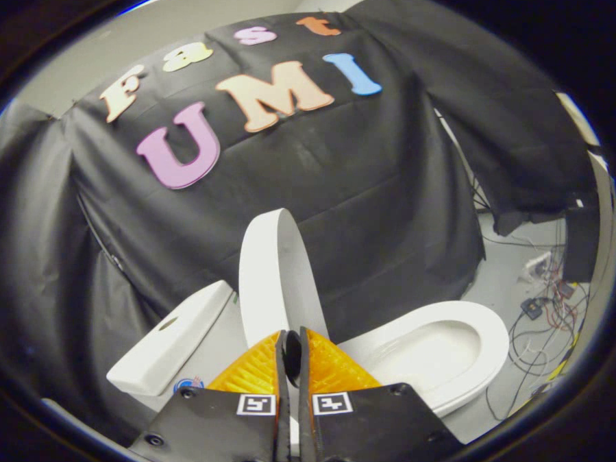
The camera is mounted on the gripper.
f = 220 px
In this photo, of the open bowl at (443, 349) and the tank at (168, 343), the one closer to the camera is the tank.
